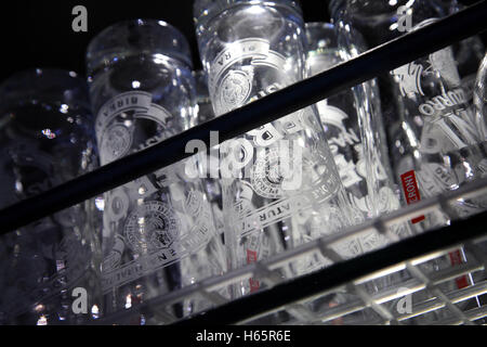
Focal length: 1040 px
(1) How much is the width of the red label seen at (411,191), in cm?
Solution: 0.8 centimeters
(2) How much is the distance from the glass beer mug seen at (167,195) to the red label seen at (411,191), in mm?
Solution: It's about 145 millimeters.
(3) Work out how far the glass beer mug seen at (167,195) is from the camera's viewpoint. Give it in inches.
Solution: Depth: 24.5 inches.
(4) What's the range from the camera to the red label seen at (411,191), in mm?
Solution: Looks like 584 millimeters.
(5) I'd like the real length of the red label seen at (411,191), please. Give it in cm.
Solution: Somewhere around 2.9 centimeters.
